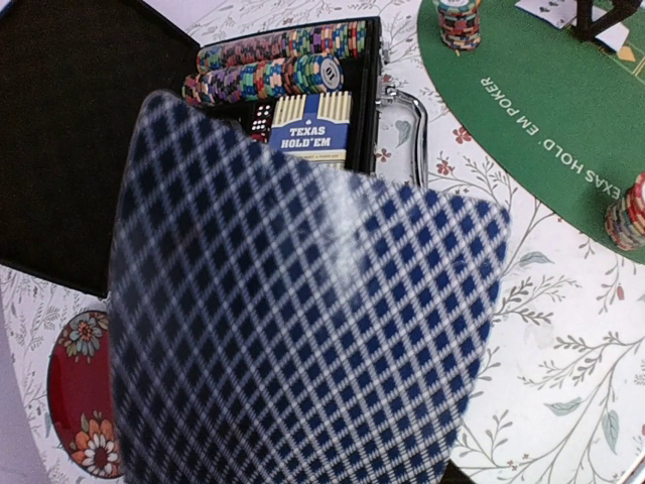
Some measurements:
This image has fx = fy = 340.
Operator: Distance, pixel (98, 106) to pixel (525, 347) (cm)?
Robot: 39.3
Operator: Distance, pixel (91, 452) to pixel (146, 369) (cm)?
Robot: 31.6
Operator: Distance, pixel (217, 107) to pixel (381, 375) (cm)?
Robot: 31.7
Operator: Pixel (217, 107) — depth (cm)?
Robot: 30.7
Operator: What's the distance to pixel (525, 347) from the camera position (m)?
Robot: 0.189
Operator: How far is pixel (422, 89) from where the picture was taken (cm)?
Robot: 27.8
